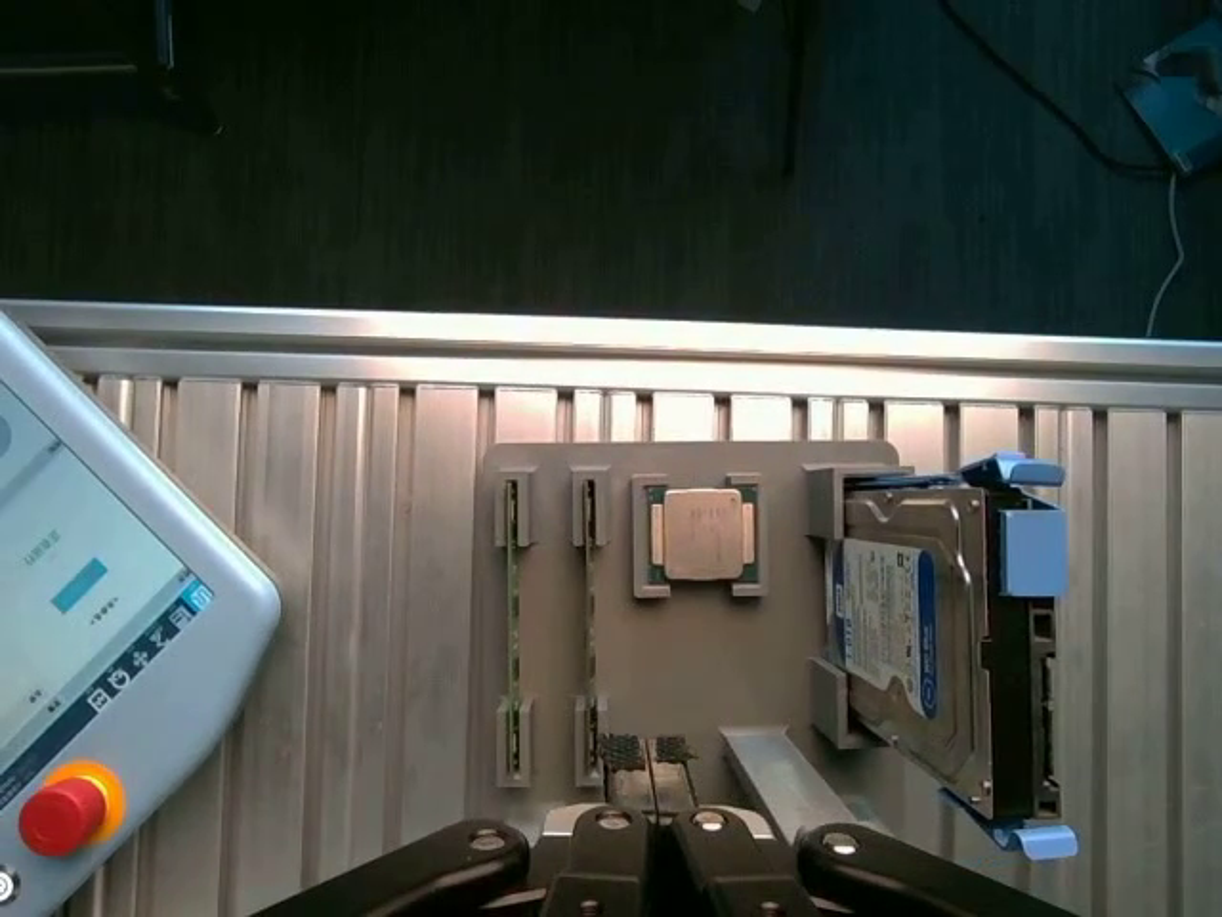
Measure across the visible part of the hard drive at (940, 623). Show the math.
Physical size: about 10.3 cm
Edges: (937, 480), (944, 786)
Apparent size = sqrt((944 - 937)^2 + (786 - 480)^2) = 306 px
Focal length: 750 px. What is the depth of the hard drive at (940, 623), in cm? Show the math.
Distance from the camera = focal length * physical size / apparent size = 750 * 10.3 / 306 = 25.2 cm
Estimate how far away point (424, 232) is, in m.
1.22
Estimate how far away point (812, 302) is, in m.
1.25
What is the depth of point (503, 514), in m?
0.35
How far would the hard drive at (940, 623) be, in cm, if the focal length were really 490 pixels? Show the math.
Distance from the camera = focal length * physical size / apparent size = 490 * 10.3 / 306 = 16.5 cm
